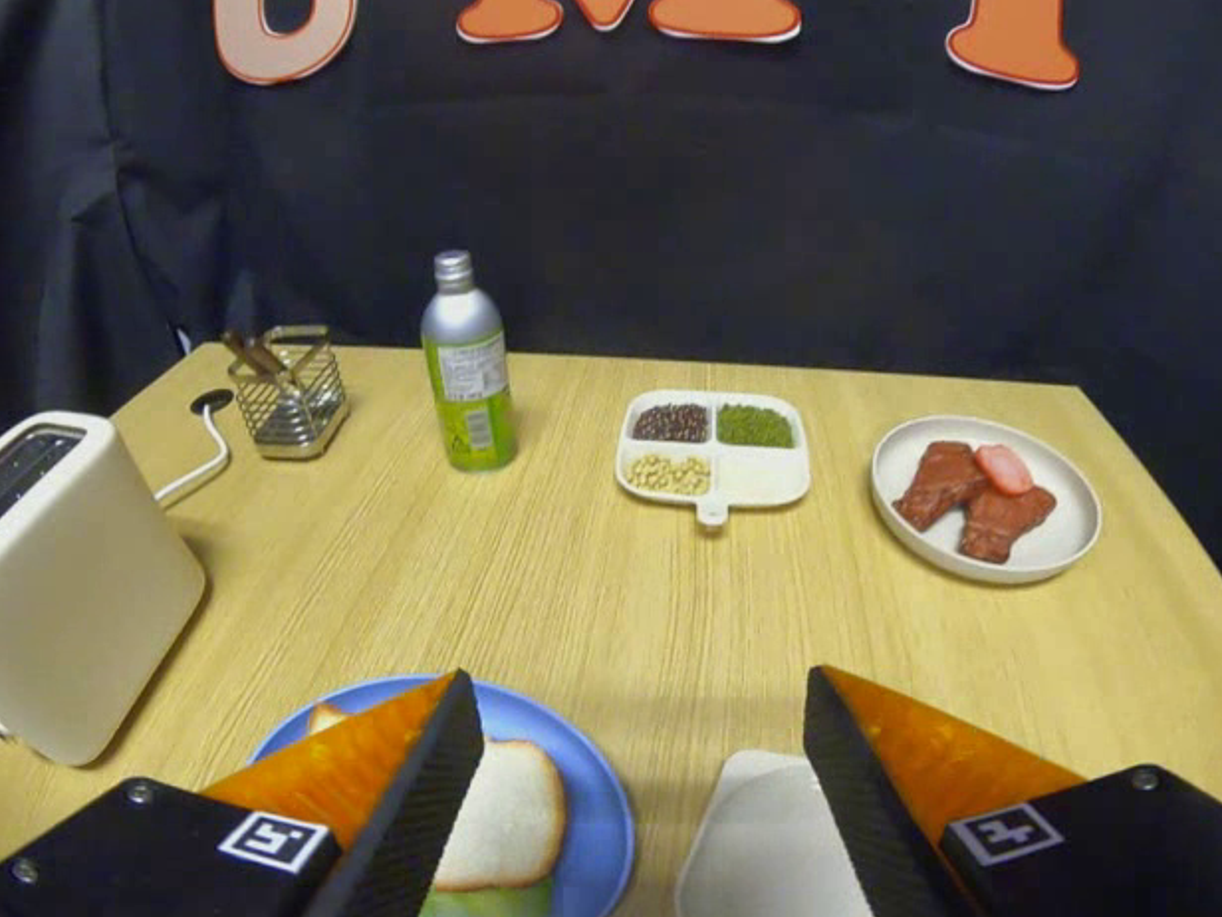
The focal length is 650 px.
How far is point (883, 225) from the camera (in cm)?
65.5
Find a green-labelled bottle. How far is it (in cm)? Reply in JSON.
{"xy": [463, 322], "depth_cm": 46.9}
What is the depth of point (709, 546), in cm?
47.0
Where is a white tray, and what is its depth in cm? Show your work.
Position in the image: (754, 477)
Opposite edges: (616, 455), (808, 464)
Size in the image = √((808 − 616)² + (464 − 455)²) = 192 px
Real size ≈ 16.3 cm
Depth = focal length × real size / size in the image = 650 × 16.3 / 192 = 55.2 cm
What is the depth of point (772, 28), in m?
0.533
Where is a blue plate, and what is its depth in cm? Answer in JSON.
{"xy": [596, 858], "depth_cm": 24.5}
